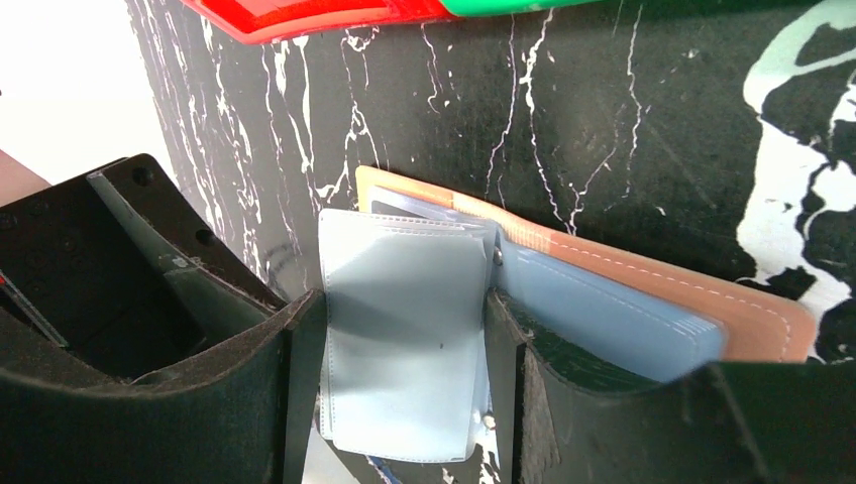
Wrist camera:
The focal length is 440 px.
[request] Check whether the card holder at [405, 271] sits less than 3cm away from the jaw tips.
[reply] yes
